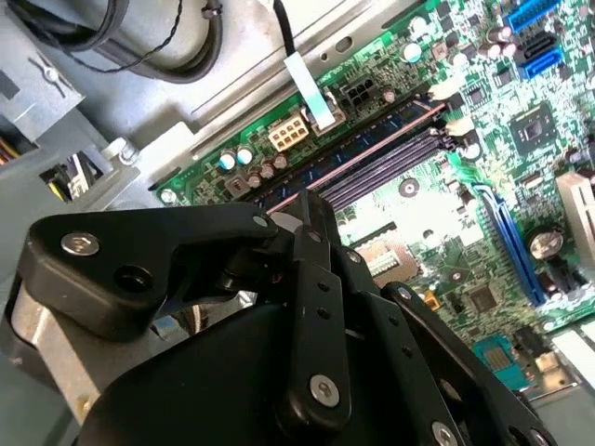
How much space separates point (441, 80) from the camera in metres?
0.186

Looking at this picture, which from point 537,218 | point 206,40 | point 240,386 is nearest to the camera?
point 240,386

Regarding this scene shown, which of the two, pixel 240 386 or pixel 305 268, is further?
pixel 305 268

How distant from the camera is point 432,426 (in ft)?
0.211

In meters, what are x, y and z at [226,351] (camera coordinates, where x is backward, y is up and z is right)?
(-0.069, -0.024, -0.013)

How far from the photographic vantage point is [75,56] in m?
0.187

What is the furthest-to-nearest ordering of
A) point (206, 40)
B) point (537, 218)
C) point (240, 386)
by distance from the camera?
point (537, 218) > point (206, 40) > point (240, 386)

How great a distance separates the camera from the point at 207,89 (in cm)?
19.9

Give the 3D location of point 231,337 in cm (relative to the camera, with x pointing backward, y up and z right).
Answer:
(-7.3, -2.3, -1.3)

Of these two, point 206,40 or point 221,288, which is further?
point 206,40

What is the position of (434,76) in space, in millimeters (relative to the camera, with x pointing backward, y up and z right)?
(-185, 74, 70)

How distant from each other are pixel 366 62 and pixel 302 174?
6.3cm

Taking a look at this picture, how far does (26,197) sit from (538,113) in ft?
0.801

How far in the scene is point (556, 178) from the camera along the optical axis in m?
0.212

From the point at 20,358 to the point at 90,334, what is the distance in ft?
0.072

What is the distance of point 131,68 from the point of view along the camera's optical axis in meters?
0.181

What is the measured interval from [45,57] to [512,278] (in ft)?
0.926

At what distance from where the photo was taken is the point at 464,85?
18.8 cm

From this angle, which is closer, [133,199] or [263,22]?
[263,22]

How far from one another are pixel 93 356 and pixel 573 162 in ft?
0.804

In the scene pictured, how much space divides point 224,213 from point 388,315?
5.4 centimetres

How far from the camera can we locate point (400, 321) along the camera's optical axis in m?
0.092

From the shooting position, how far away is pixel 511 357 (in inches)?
9.98
